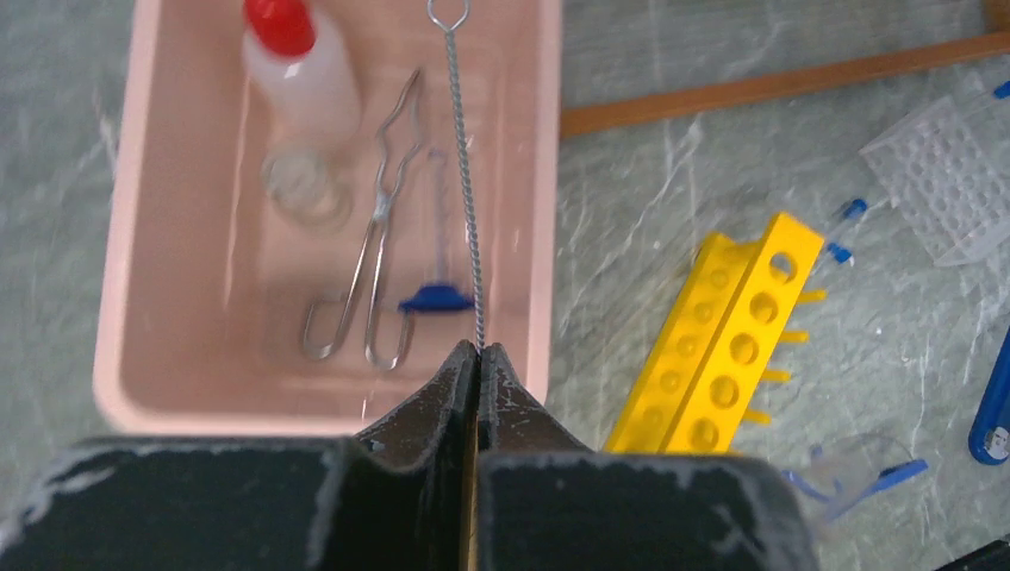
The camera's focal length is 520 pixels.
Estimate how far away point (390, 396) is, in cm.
36.1
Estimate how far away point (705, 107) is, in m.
0.431
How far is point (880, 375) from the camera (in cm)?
45.6
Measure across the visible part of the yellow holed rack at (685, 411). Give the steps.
Actual size ≈ 9.9 cm
Edge pixels: (667, 317), (789, 377)
Size in the image = √((789 - 667)² + (377 - 317)²) = 136 px
